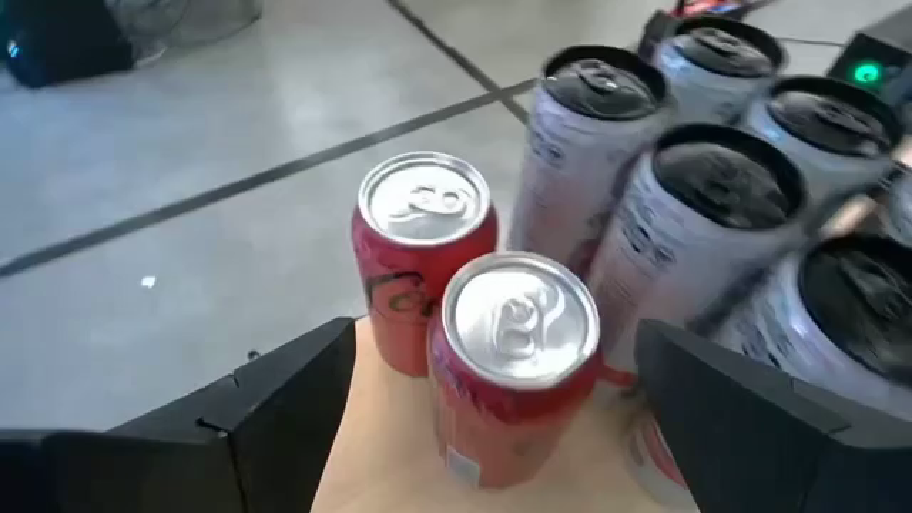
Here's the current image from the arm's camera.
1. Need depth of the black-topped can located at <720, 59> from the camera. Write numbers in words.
eight inches
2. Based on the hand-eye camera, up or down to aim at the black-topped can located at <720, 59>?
up
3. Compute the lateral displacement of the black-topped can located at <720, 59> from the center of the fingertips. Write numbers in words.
right: four inches
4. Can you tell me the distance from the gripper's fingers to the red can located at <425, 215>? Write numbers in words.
four inches
